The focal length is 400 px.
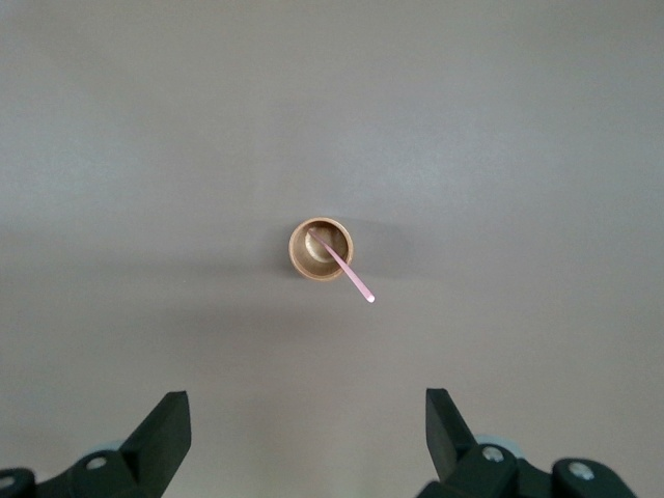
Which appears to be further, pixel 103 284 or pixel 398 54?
pixel 103 284

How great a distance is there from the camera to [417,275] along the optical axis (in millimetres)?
635

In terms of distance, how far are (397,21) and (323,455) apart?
0.704 m

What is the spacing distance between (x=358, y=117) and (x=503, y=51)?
23.5cm

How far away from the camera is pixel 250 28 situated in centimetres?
59.9

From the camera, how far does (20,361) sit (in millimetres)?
678

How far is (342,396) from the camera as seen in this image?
0.665m

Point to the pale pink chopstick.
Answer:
(352, 277)

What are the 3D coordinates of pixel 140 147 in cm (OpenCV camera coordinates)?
(-30.5, -16.2, 62.7)

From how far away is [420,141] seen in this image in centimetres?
61.0

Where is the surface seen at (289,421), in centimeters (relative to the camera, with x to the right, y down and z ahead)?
(-7.5, 28.8, 67.3)

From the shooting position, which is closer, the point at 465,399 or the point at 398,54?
the point at 398,54

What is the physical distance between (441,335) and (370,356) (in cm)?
11.9

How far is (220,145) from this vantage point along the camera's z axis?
622mm

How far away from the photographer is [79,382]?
678 millimetres

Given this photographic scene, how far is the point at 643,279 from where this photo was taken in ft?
2.046

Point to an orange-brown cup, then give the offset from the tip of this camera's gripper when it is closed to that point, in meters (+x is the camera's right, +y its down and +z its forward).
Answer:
(321, 249), offset (-0.010, -0.061, 0.460)

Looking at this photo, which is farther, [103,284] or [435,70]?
[103,284]

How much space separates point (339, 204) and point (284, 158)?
0.111 meters
